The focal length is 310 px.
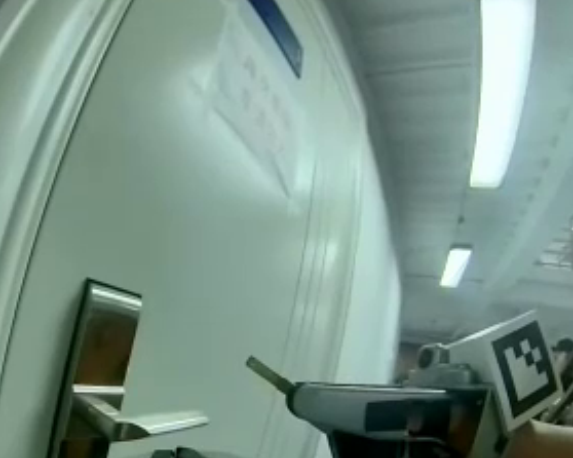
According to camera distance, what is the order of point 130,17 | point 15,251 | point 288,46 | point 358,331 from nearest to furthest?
point 15,251, point 130,17, point 288,46, point 358,331

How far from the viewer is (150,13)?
33.8 centimetres

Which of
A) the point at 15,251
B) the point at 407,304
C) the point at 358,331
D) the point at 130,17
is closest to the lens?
the point at 15,251

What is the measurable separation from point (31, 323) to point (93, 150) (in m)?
0.17

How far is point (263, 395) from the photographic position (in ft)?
1.88

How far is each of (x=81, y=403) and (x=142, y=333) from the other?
10.6 cm

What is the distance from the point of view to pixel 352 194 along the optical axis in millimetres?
1176

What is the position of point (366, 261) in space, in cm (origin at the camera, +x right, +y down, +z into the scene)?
(35.6, 13.8, 145.0)

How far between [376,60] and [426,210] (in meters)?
1.46

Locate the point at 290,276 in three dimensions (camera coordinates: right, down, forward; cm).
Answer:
(1.1, 9.8, 67.1)

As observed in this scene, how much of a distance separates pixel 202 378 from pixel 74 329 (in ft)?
0.75

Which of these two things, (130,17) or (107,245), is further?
(130,17)

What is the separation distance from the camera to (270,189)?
59.1 cm

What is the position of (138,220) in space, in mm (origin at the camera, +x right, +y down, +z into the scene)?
(-151, -13, 303)

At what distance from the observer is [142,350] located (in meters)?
0.29

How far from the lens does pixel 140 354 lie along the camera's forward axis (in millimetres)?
291

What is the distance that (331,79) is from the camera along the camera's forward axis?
1050 millimetres

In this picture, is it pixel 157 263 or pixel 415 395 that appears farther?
pixel 157 263

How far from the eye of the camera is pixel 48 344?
0.19 metres

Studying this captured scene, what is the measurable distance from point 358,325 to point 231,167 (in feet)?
3.52

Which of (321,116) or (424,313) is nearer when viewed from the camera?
(321,116)

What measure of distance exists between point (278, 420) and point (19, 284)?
64.2 cm

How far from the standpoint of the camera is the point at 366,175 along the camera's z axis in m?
1.46
